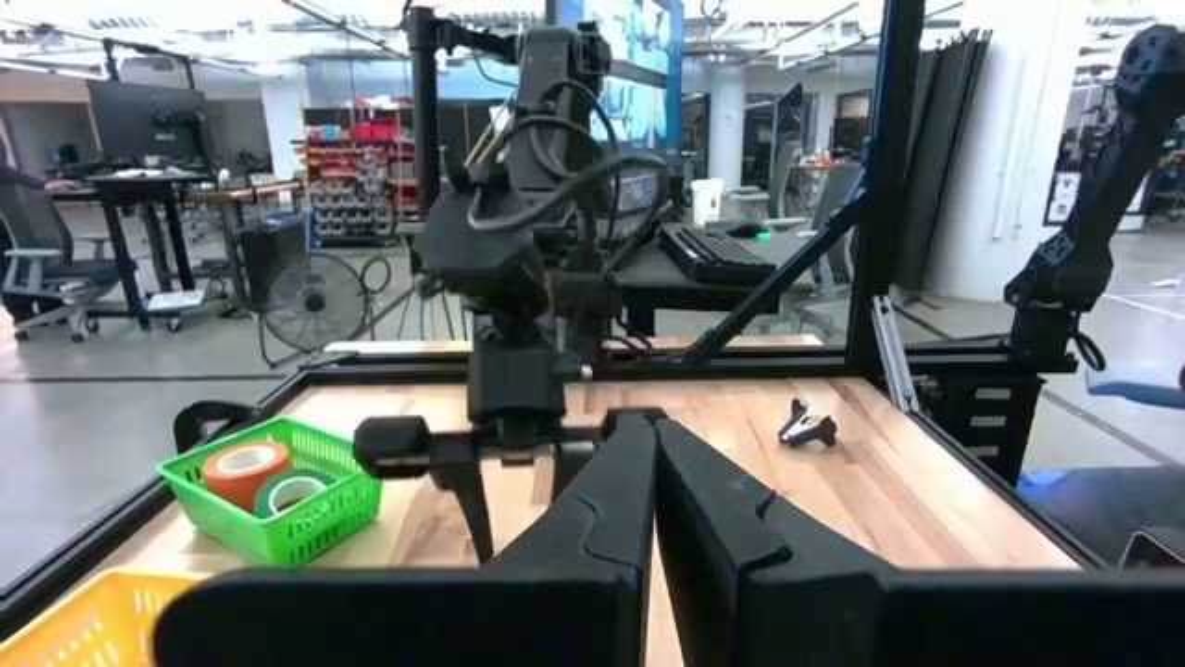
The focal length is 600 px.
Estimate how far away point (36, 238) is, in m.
3.24
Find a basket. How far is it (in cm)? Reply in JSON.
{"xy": [282, 540], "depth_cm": 41.4}
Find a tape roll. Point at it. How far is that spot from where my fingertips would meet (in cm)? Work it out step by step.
Where the fingertips would meet: at (653, 443), depth ≈ 11.0 cm
Tape roll: at (236, 471), depth ≈ 46.0 cm
Forward = object depth - fingertip depth = 46.0 - 11.0 = 35.0 cm
Right of the fingertips ≈ -29.0 cm
Down from the fingertips ≈ 8.4 cm
Straight-line distance = √(forward² + right² + down²) = √(35.0² + (-29.0)² + 8.4²) = 46.2 cm
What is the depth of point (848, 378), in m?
0.74
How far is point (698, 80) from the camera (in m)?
4.04
